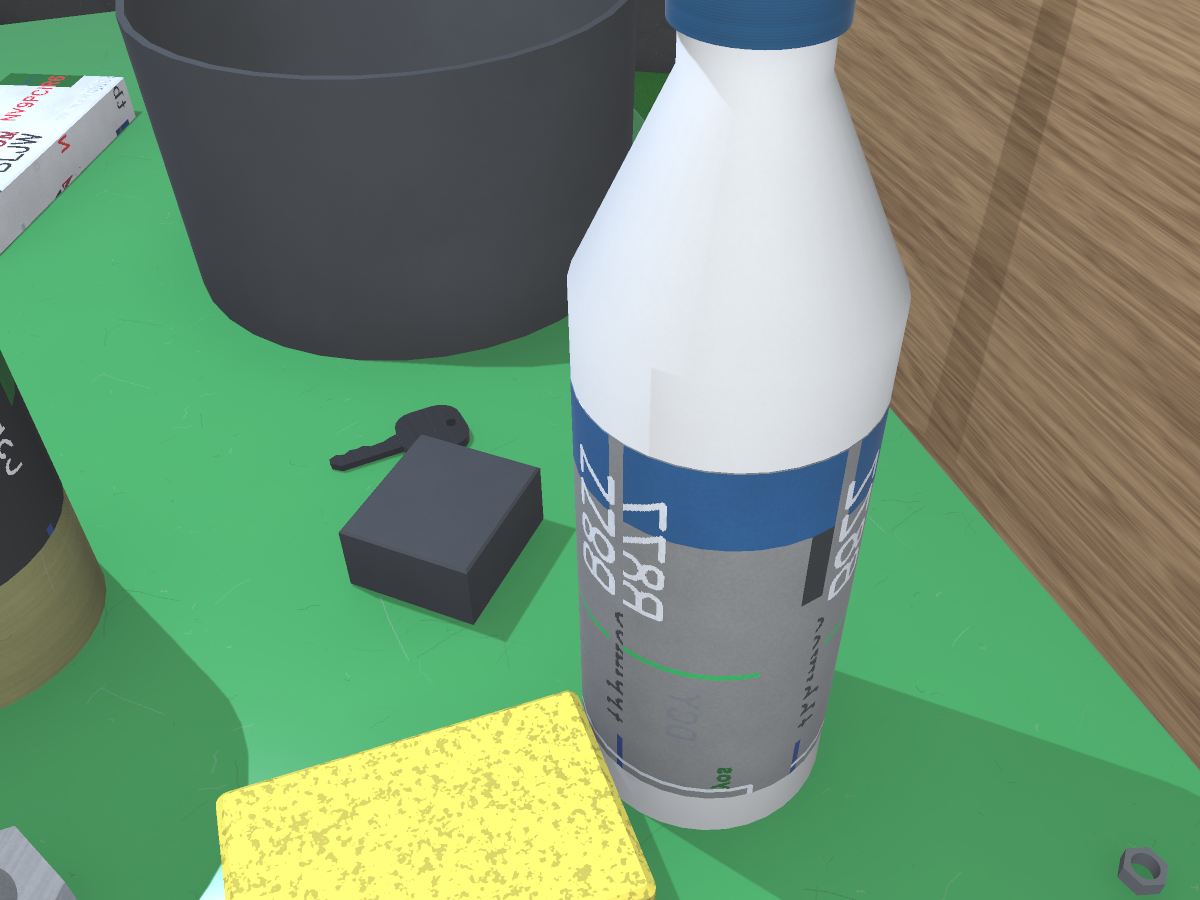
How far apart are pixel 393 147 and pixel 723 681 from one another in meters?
0.224

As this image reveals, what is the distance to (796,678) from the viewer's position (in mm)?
246

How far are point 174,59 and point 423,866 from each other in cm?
27.6

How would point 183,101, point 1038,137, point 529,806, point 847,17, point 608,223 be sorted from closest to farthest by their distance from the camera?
point 847,17 < point 608,223 < point 529,806 < point 183,101 < point 1038,137

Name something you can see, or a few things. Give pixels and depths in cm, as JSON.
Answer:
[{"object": "nut", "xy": [1148, 862], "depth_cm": 26.9}, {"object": "block", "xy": [443, 528], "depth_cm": 32.8}]

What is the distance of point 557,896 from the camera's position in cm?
23.6

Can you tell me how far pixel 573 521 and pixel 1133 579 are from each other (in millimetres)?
405

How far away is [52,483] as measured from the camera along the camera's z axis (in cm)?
30.9

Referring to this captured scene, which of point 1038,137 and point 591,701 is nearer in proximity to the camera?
point 591,701

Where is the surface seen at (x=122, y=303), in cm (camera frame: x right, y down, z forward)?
(-20.2, -6.2, 46.5)

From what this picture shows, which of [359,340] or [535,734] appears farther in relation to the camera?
[359,340]

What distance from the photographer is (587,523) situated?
0.763 feet

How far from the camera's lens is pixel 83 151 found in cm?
55.4

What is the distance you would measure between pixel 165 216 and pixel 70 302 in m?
0.075

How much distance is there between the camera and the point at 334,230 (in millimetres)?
392

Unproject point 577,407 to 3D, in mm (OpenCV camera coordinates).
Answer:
(-4, -8, 216)

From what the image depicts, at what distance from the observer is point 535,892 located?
0.777 feet

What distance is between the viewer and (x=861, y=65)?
77.2cm
